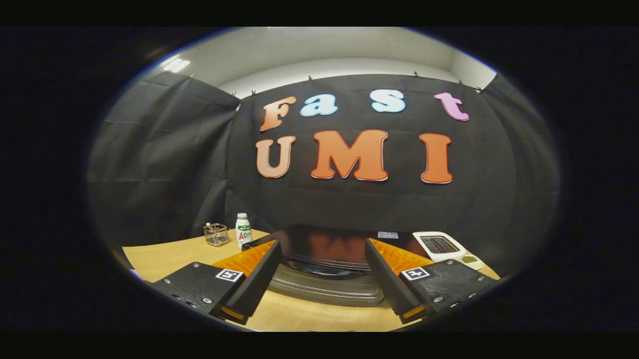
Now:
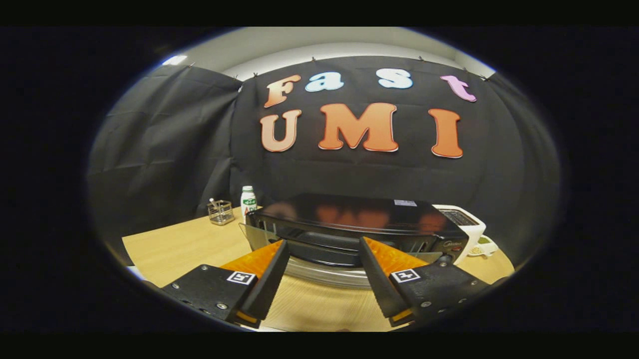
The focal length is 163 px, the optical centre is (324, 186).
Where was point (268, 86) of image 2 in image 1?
[265, 107]
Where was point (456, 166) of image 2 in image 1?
[444, 191]
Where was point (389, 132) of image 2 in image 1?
[379, 161]
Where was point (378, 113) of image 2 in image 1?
[369, 141]
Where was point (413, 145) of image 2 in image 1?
[402, 173]
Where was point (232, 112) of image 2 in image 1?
[229, 133]
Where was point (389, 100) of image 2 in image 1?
[381, 127]
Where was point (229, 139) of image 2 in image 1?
[225, 161]
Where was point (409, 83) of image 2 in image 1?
[402, 105]
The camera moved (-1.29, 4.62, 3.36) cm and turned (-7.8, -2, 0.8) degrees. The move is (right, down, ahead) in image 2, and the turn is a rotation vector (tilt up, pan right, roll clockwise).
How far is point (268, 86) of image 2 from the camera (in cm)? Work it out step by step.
In image 1: (265, 107)
Lens distortion: too large to triangulate
Estimated depth ≈ 90.2 cm
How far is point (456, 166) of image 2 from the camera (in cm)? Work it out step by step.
In image 1: (444, 191)
Lens distortion: too large to triangulate
Estimated depth ≈ 60.6 cm
